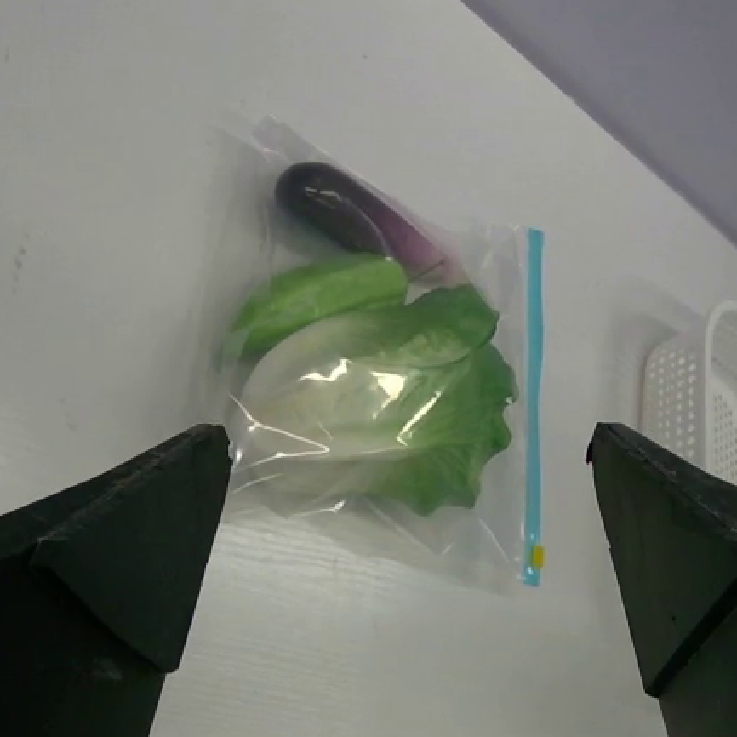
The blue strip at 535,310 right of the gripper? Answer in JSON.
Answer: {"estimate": true}
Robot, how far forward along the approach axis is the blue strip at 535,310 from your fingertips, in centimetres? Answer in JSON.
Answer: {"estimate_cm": 30.2}
